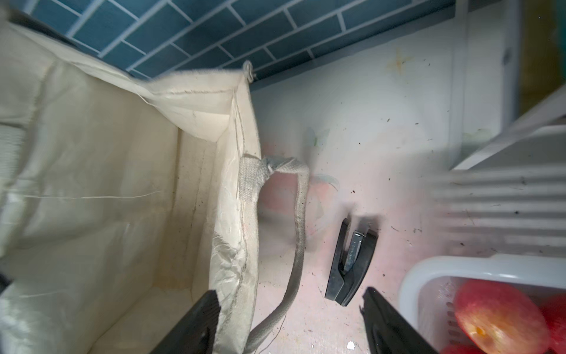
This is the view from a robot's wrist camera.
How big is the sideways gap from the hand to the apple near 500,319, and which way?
right 17.8 cm
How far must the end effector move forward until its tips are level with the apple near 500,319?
3.6 cm
